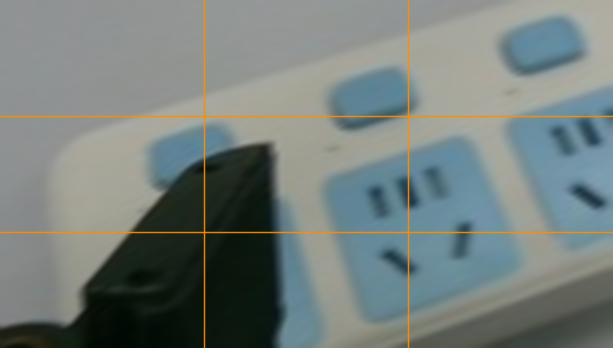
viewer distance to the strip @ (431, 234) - 159 mm
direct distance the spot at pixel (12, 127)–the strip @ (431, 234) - 129 mm
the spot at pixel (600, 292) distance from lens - 159 mm
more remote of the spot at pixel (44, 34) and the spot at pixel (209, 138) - the spot at pixel (44, 34)
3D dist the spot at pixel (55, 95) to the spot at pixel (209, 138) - 72 mm
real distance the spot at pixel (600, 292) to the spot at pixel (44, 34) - 175 mm
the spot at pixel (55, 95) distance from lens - 233 mm
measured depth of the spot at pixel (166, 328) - 71 mm
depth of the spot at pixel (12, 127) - 230 mm
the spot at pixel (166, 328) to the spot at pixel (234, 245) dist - 16 mm
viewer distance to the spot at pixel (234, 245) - 86 mm
